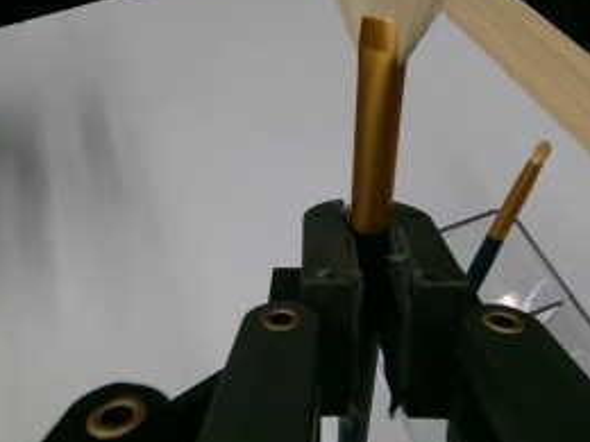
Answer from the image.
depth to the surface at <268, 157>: 369 millimeters
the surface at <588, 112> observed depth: 389 millimeters
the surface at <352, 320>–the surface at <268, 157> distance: 299 millimeters
